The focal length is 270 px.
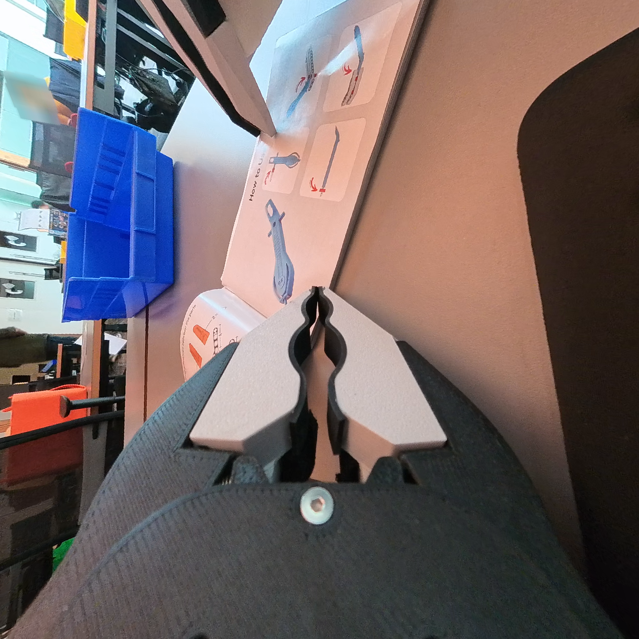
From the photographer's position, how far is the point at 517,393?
0.091 m

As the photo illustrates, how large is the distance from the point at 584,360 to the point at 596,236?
32mm

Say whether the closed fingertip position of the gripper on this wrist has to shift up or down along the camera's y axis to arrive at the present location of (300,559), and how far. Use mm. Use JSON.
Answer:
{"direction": "down", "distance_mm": 54}

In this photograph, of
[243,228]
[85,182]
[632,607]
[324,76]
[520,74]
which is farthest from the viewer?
[85,182]

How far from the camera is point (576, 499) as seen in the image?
7.6 centimetres

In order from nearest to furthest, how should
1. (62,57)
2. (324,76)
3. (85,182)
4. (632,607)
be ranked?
(632,607)
(324,76)
(85,182)
(62,57)

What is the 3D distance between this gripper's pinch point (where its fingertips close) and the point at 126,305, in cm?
41.2

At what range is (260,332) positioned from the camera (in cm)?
10.0

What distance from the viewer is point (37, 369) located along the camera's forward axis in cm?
487.2

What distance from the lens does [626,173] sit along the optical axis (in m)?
0.063

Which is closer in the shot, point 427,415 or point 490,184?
point 427,415

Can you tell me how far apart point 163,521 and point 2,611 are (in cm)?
281.5

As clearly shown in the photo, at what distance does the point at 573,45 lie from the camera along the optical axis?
0.084 meters

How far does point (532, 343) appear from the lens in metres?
0.088

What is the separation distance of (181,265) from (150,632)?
1.184ft

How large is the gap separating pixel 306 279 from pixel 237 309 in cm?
6.8

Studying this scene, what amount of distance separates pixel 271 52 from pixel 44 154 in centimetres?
308.4

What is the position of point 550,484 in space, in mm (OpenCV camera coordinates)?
(72, 51, 83)

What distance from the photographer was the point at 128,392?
525 millimetres

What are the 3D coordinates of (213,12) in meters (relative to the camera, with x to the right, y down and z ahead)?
(-0.052, -0.149, 0.130)

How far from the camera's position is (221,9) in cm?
13.2

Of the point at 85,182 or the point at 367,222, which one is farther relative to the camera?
the point at 85,182

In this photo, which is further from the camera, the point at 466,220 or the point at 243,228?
the point at 243,228

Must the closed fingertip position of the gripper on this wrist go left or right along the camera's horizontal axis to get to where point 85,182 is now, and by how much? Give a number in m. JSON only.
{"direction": "left", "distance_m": 0.372}

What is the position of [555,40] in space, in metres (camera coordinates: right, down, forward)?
(0.077, -0.091, 0.088)

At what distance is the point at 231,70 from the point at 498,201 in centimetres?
15.8

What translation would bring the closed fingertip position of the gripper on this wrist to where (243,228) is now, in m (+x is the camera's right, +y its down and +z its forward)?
(-0.064, -0.062, 0.075)
